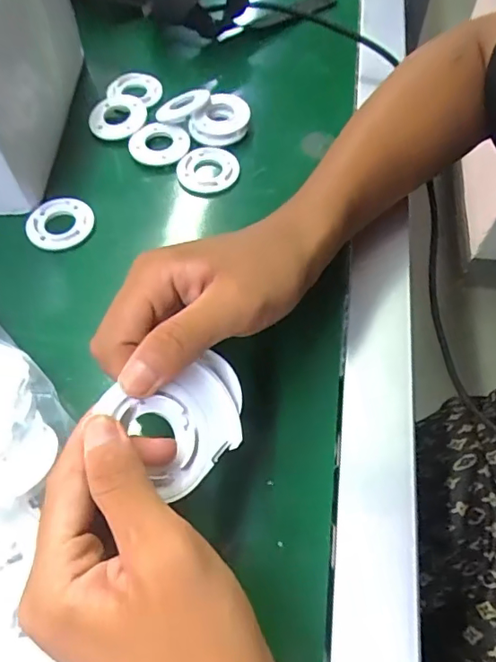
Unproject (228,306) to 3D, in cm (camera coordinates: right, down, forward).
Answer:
(-0.8, -1.0, 21.5)

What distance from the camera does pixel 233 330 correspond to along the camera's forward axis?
0.220 meters

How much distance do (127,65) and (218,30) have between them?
0.103m

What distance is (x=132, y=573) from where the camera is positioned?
0.164 meters

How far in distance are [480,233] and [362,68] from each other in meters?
0.893

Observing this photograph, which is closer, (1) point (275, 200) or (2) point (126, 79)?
(1) point (275, 200)

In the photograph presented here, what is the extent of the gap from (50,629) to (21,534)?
0.087m

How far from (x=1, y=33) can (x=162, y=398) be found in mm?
266

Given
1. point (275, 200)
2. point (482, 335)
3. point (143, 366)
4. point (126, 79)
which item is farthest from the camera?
point (482, 335)

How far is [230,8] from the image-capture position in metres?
0.390

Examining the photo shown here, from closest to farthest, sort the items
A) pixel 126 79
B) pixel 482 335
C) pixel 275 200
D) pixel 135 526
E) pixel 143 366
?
pixel 135 526 → pixel 143 366 → pixel 275 200 → pixel 126 79 → pixel 482 335

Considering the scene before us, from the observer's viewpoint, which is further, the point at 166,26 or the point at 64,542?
the point at 166,26

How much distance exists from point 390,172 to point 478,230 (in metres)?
0.996

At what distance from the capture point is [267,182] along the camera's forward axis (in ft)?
1.181

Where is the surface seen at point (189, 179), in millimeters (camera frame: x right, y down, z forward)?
(-41, -107, 363)

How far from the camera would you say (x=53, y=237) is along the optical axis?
1.102 ft

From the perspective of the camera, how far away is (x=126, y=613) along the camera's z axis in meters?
0.162

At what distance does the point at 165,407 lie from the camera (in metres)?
0.220

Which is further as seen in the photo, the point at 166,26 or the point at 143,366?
the point at 166,26

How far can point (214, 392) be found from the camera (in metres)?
0.231

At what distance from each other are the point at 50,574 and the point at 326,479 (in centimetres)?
14.5

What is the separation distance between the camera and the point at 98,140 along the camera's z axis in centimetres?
38.2

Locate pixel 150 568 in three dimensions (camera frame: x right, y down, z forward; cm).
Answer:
(-3.1, 7.5, 16.3)
